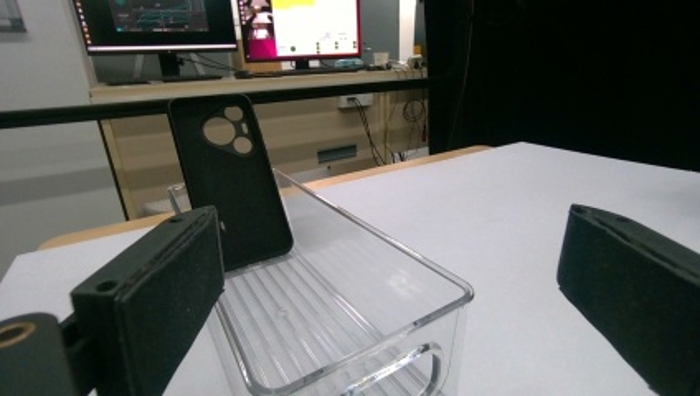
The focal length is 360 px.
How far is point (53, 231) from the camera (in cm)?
119.4
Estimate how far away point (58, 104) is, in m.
1.103
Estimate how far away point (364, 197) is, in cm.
48.0
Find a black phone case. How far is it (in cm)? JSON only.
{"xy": [217, 134], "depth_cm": 34.5}
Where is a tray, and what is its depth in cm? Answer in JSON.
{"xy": [340, 312], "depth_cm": 25.9}
